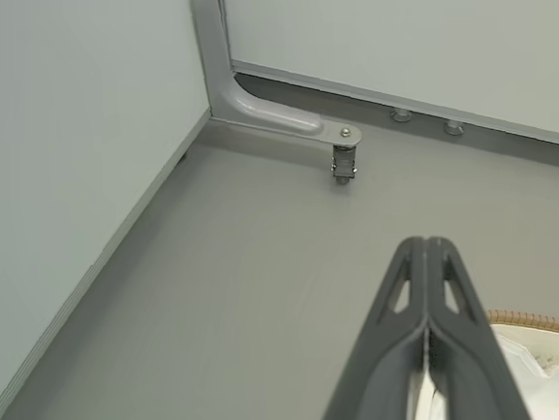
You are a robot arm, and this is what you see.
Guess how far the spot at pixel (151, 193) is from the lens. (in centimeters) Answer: I'd say 59.9 cm.
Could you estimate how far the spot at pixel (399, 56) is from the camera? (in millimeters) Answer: 687 mm.
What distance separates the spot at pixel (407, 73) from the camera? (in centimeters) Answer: It's about 70.0 cm away.
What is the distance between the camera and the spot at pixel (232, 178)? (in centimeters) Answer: Looks like 72.7 cm.
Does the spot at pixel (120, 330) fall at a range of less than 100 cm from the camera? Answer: Yes
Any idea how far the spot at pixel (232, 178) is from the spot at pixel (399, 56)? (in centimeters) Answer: It comes to 30.2 cm.
